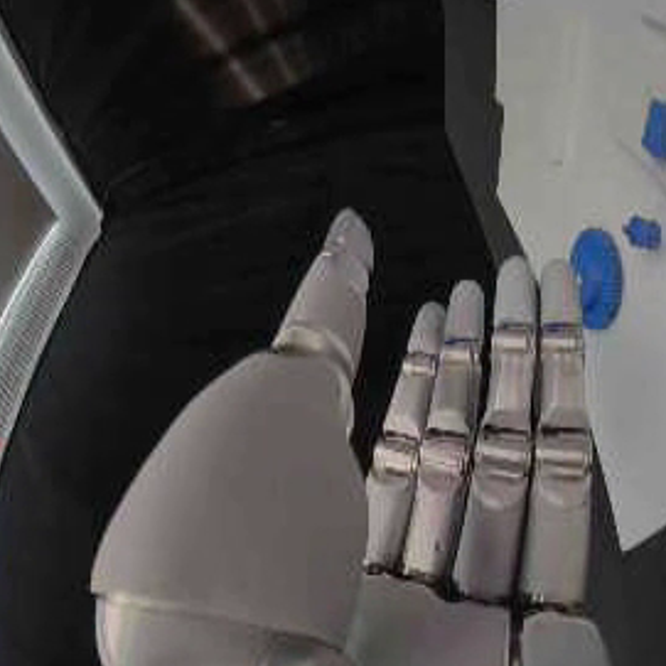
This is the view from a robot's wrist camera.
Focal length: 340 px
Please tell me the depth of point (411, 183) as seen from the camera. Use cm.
106.0
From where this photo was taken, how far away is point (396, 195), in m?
1.048
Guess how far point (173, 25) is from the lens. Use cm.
101.2
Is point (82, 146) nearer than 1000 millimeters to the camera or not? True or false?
False
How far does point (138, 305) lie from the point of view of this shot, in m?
1.067
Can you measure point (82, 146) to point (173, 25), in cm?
79.3
